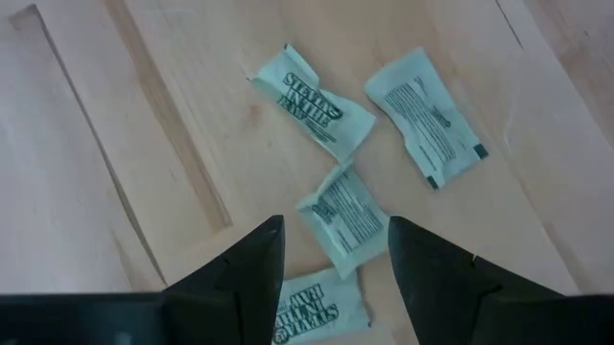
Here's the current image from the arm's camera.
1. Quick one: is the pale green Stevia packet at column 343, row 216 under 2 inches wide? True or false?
True
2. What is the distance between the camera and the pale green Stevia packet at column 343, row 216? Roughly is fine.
6 inches
